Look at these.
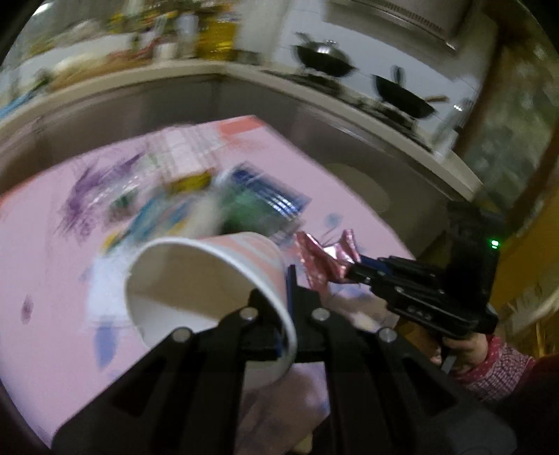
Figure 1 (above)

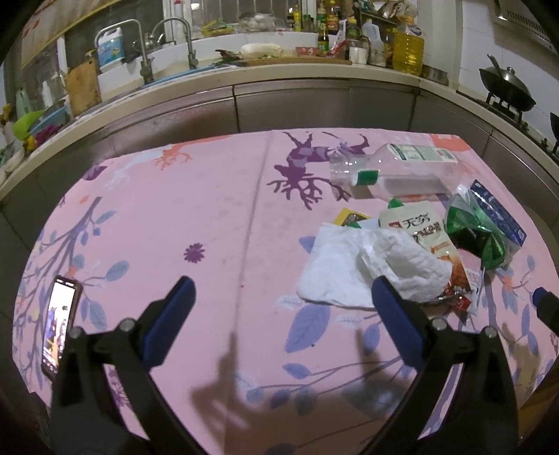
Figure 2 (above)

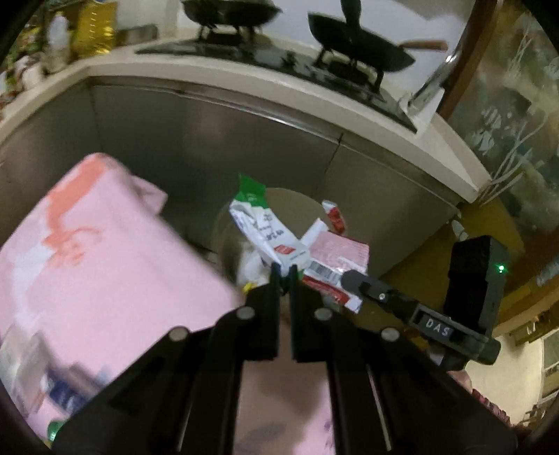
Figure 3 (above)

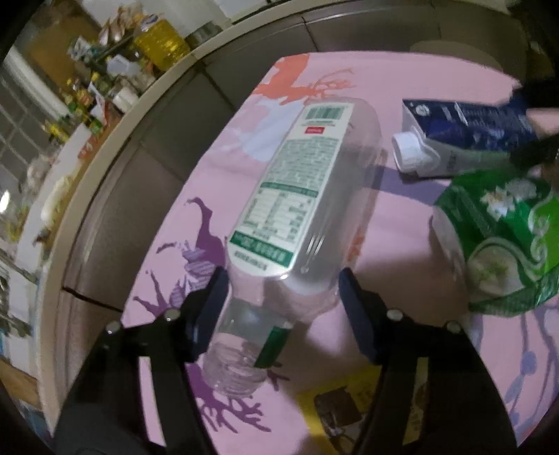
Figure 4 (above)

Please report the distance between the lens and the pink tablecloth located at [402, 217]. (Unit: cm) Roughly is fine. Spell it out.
fourteen centimetres
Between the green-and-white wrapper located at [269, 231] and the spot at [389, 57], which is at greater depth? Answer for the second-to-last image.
the spot at [389, 57]
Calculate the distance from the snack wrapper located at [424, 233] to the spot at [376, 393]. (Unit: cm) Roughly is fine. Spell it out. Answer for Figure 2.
sixteen centimetres
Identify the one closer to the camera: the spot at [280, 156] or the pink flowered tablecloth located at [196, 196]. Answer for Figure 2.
the pink flowered tablecloth located at [196, 196]
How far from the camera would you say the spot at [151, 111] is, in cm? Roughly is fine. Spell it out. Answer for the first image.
fifty-eight centimetres
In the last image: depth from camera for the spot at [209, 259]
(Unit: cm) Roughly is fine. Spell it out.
twenty centimetres
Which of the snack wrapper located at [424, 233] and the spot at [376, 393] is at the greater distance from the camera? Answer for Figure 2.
the snack wrapper located at [424, 233]
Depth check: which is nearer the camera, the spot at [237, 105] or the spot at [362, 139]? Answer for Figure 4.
the spot at [362, 139]
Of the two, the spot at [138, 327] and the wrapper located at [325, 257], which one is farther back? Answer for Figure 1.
the wrapper located at [325, 257]
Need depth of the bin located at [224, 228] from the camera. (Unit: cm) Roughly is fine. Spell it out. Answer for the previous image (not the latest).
thirty-four centimetres
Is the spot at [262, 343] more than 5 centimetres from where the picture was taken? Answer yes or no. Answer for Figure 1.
yes
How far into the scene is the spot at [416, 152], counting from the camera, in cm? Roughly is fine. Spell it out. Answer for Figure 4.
eleven centimetres
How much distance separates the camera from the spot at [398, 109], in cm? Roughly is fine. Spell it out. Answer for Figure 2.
seventy-one centimetres
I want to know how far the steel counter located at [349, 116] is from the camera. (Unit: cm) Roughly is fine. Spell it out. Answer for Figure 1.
sixty-four centimetres
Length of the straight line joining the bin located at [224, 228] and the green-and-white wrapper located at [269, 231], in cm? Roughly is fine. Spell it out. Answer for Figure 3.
twenty-two centimetres
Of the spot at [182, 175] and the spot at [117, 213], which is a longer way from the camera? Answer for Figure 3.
the spot at [182, 175]
